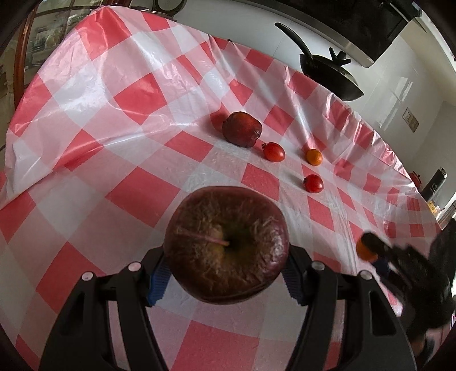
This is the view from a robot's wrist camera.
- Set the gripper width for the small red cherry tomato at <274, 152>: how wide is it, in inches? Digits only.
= 1.6
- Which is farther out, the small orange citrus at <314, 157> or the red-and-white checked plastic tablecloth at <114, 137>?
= small orange citrus
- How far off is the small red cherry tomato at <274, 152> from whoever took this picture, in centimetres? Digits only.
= 28.9
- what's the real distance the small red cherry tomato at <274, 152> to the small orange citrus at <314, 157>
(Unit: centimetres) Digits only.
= 14.7
